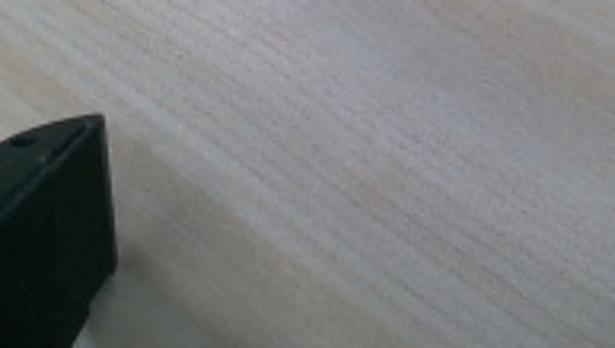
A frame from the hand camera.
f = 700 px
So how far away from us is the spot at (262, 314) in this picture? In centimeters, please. around 10.0 centimeters
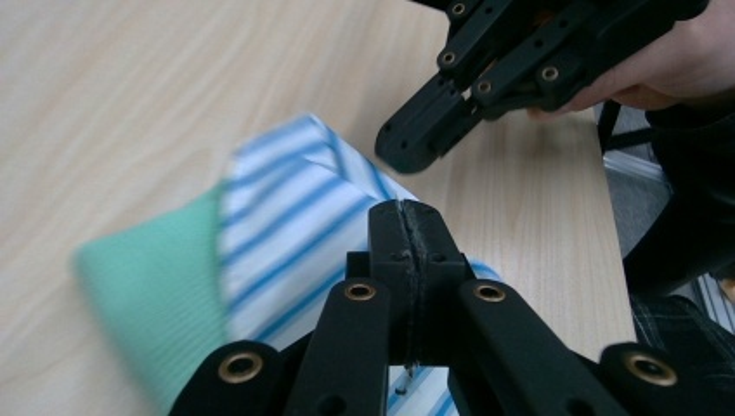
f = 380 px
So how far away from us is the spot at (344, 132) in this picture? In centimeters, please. around 22.4 centimeters
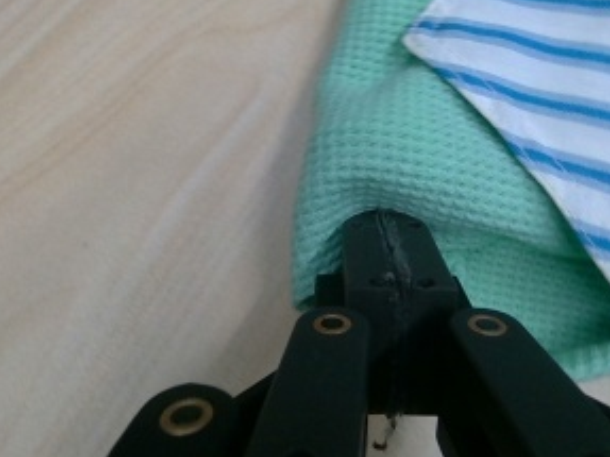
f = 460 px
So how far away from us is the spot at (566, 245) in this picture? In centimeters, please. around 8.9 centimeters
